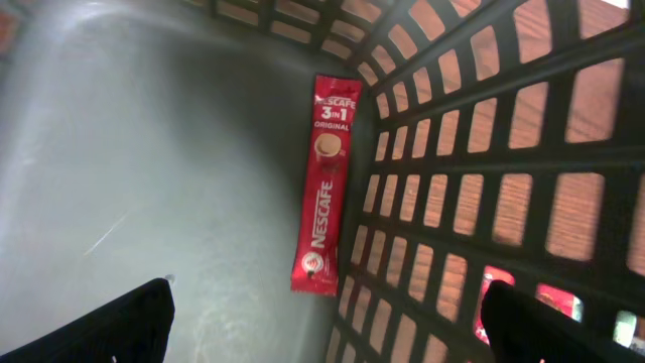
Give me the range from the camera to point x=5, y=253. Use mm. No need to be exact. Number only. 191
In three-dimensional space, how far apart are point x=550, y=125 and point x=296, y=225? Use mm. No need to be exact. Number only. 164
From point x=5, y=253, how far is point x=27, y=248? Use mm. No need to be exact. Number only. 11
How far is point x=146, y=206 away from point x=70, y=232? Use mm. No need to be exact. Number only. 46
